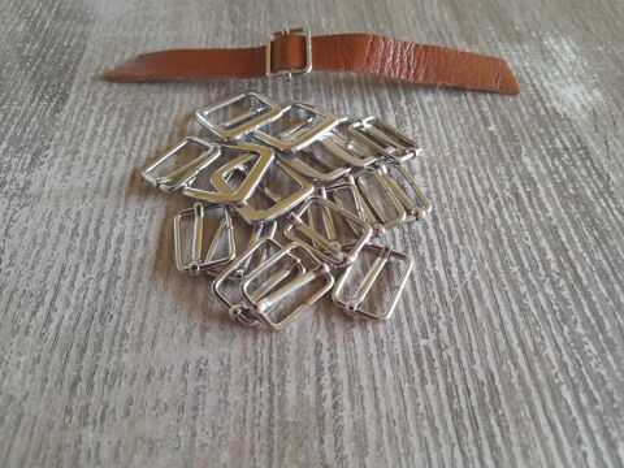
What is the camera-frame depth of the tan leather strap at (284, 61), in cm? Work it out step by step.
Edge pixels: (106, 71), (518, 87)
True size parallel to the image plane ≈ 22.6 cm
Apparent size = √((518 − 106)² + (87 − 71)²) = 412 px
Focal length ≈ 450 px
Depth = focal length × true size / apparent size = 450 × 22.6 / 412 = 24.7 cm
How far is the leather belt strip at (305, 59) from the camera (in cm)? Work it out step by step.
Edge pixels: (106, 72), (518, 85)
True size parallel to the image plane ≈ 22.6 cm
Apparent size = √((518 − 106)² + (85 − 72)²) = 412 px
Depth = focal length × true size / apparent size = 450 × 22.6 / 412 = 24.7 cm
